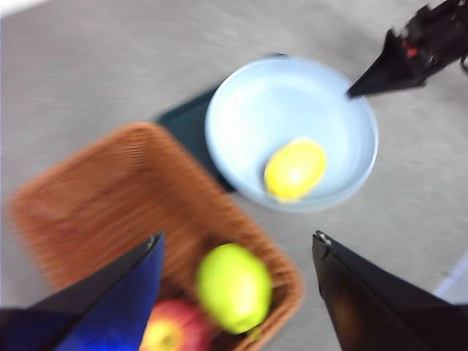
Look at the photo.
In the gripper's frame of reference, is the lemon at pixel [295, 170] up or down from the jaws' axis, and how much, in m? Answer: The up/down offset of the lemon at pixel [295, 170] from the tool axis, in the end effector's frame, is 0.063 metres down.
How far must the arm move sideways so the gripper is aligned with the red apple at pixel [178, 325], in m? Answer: 0.056 metres to the left, approximately.
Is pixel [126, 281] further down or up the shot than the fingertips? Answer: Pixel [126, 281] is further down in the shot.
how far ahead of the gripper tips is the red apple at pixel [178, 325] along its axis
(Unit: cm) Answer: Approximately 12.2 centimetres.
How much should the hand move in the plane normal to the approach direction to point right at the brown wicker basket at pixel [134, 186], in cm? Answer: The gripper should go 14.1 centimetres to the left and 9.6 centimetres down.
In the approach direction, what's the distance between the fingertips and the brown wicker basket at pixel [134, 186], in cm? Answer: 29.6 centimetres ahead.
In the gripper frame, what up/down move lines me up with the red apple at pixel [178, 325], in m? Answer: For the arm to point straight at the red apple at pixel [178, 325], its up/down shift in gripper coordinates is 0.163 metres down.
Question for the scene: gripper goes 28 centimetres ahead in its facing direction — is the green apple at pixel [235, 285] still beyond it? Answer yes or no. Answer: No
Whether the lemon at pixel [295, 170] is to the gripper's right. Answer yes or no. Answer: Yes
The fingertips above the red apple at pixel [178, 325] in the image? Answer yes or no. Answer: Yes.
